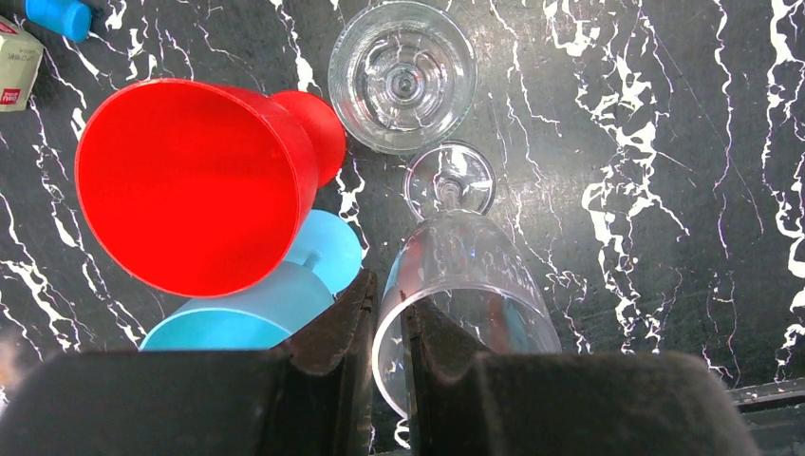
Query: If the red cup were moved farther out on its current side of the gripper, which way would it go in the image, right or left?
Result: left
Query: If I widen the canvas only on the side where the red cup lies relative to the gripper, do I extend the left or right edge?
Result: left
